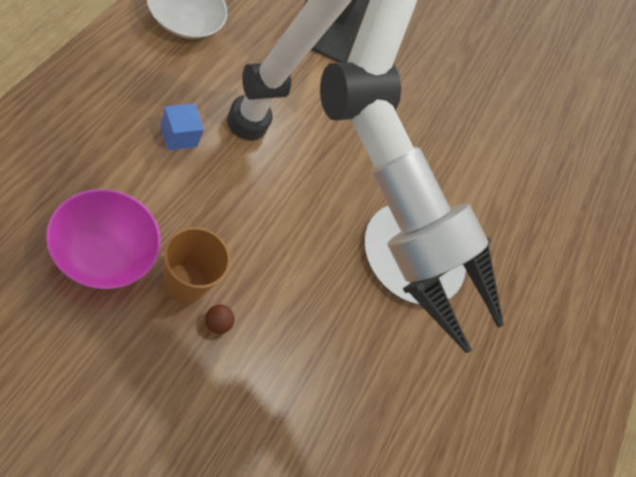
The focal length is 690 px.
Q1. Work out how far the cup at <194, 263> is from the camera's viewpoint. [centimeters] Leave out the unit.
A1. 93.9

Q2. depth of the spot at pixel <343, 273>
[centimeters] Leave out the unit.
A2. 103.3

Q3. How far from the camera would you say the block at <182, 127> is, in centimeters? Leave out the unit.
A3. 98.9

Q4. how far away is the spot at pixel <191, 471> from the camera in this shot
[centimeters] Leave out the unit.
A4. 83.0

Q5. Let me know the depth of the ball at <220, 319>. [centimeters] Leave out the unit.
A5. 88.8

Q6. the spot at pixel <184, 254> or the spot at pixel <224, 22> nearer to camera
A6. spot at pixel <184, 254>

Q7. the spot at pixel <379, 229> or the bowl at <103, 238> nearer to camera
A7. bowl at <103, 238>

